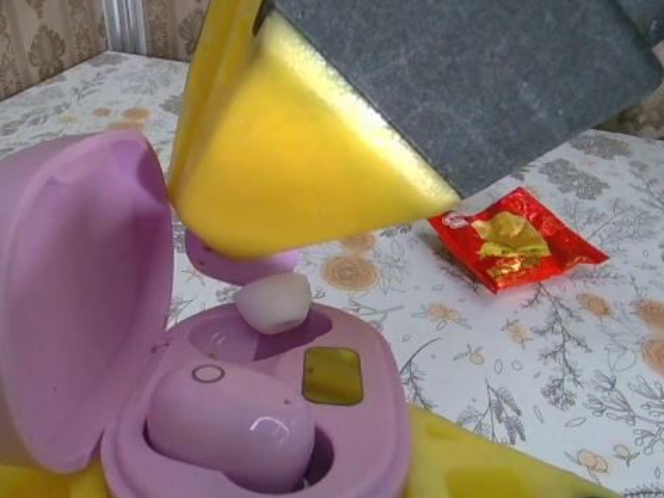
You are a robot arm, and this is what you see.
Does the left side of the frame lie nearer to the purple earbud at [230, 420] than the right side does?
yes
Rotate the picture 90 degrees clockwise. Does the purple earbud at [230, 420] end up above or below the case lid?
below
If you covered the half of the photo that does show the part of the purple charging case at [56, 345], which half would stay visible, left or right?
right
Which side of the image centre is crowded by the case lid, right or left?
left
